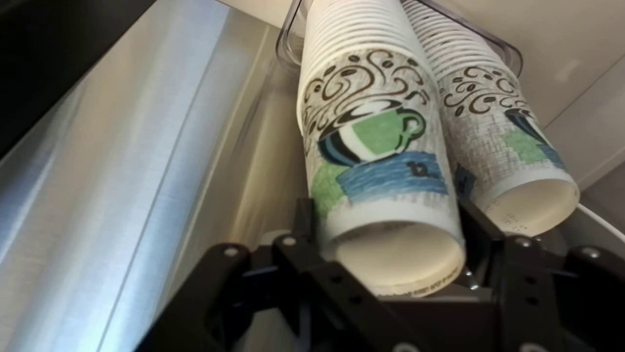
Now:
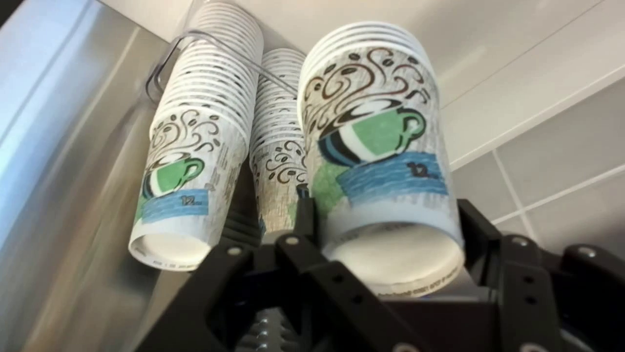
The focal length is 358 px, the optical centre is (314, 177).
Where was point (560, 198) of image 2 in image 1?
out of view
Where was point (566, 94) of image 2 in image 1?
out of view
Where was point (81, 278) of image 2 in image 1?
hidden
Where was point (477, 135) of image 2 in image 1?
out of view
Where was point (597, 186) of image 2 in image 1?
out of view
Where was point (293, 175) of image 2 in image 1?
[493, 101]
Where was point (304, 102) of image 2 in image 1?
moved
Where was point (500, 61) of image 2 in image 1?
out of view
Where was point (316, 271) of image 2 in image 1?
on the gripper
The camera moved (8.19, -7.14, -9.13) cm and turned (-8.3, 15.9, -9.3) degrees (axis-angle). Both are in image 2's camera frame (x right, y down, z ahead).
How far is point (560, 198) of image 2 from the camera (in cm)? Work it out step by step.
Same point in image 1: out of view, so can't triangulate
Estimated depth: about 41.6 cm
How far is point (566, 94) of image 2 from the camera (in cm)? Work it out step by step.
Same point in image 1: out of view, so can't triangulate
Estimated depth: about 44.3 cm
